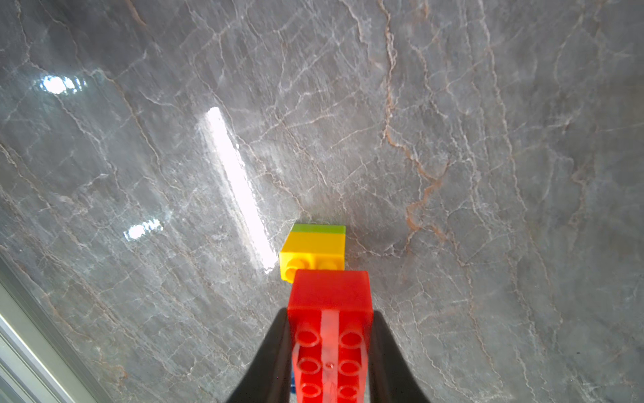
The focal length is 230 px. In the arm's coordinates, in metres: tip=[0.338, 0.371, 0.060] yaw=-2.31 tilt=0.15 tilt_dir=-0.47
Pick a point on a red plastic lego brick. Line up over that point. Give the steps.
Red plastic lego brick: pixel (329, 348)
Where the gripper would land: (329, 324)
Gap right in the picture ≈ 0.000 m
Gap up in the picture ≈ -0.003 m
Picture right, in the arm's axes = (cos(yaw), sin(yaw)) = (cos(-2.31), sin(-2.31)) = (-0.674, -0.739)
Picture up, in the arm's axes = (-sin(yaw), cos(yaw)) = (0.739, -0.674)
Move = gap right × picture right + gap up × picture up = 0.000 × (-0.674, -0.739) + (-0.003) × (0.739, -0.674) = (-0.002, 0.002) m
Target = tip + move = (0.338, 0.371) + (-0.002, 0.002) = (0.336, 0.373) m
Distance to move = √((-0.002)² + 0.002²) = 0.003 m
Lined up before the move (within 0.02 m)? 0.003 < 0.02, so yes
